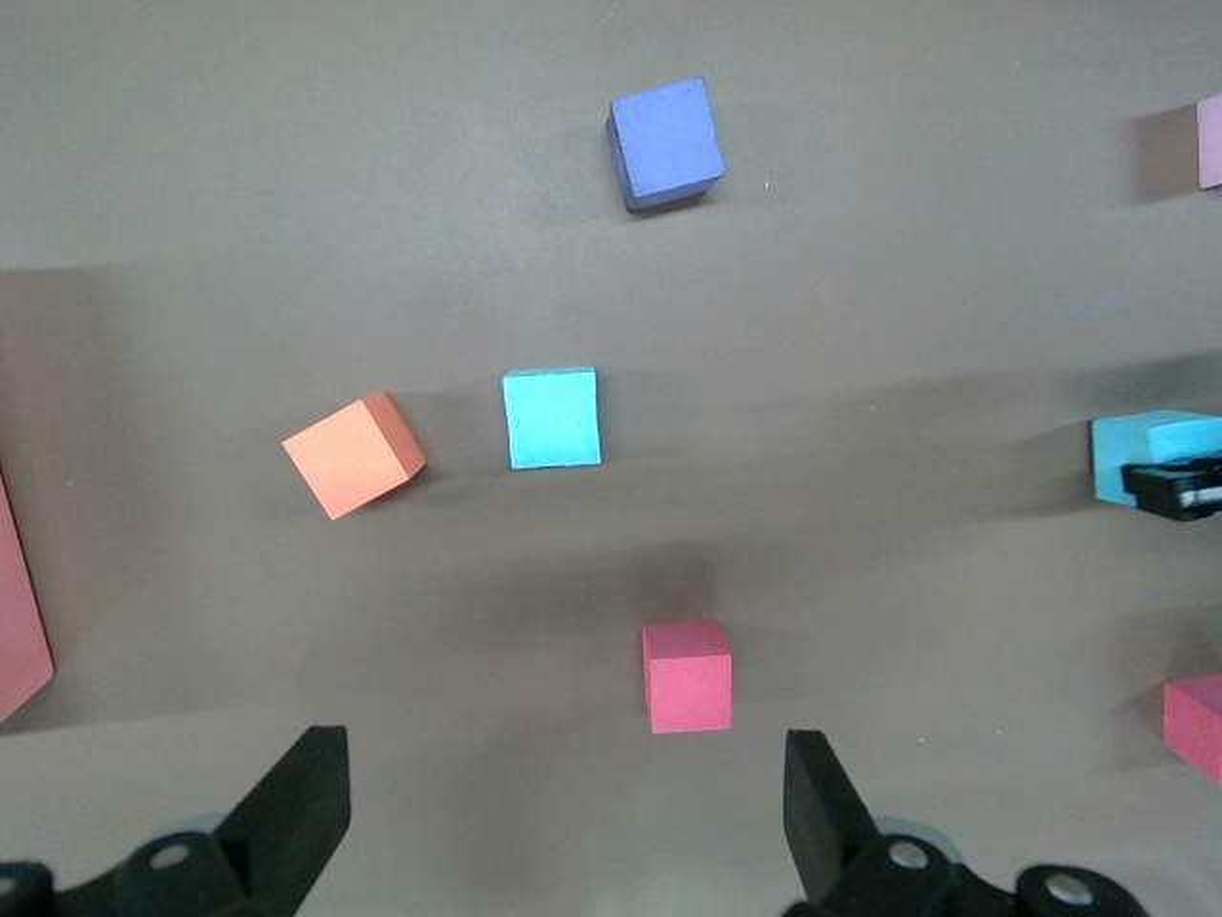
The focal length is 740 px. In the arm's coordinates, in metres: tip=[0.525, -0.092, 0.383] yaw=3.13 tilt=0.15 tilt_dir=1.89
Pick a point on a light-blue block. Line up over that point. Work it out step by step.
Light-blue block: pixel (548, 402)
Spot straight below the gripper: (575, 447)
Gap right in the picture ~ -0.015 m
Gap up in the picture ~ 0.030 m
Picture right, in the arm's axes = (cos(yaw), sin(yaw)) = (cos(3.13), sin(3.13)) = (-1.000, 0.012)
Picture up, in the arm's axes = (-sin(yaw), cos(yaw)) = (-0.012, -1.000)
Move = gap right * picture right + gap up * picture up = -0.015 * (-1.000, 0.012) + 0.030 * (-0.012, -1.000) = (0.015, -0.030) m
New position = tip + move = (0.525, -0.092) + (0.015, -0.030) = (0.540, -0.122) m
Length of the move = sqrt(0.015**2 + (-0.030)**2) = 0.034 m
Already lined up (within 0.02 m)? 0.034 >= 0.02, so no
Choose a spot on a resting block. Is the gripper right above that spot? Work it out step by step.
Resting block: pixel (659, 128)
Spot straight below the gripper: (575, 447)
Gap right in the picture ~ 0.058 m
Gap up in the picture ~ 0.194 m
Picture right, in the arm's axes = (cos(yaw), sin(yaw)) = (cos(3.13), sin(3.13)) = (-1.000, 0.012)
Picture up, in the arm's axes = (-sin(yaw), cos(yaw)) = (-0.012, -1.000)
Move = gap right * picture right + gap up * picture up = 0.058 * (-1.000, 0.012) + 0.194 * (-0.012, -1.000) = (-0.060, -0.193) m
New position = tip + move = (0.525, -0.092) + (-0.060, -0.193) = (0.465, -0.285) m
Length of the move = sqrt((-0.060)**2 + (-0.193)**2) = 0.202 m
Lined up (within 0.02 m)? 0.202 >= 0.02, so no
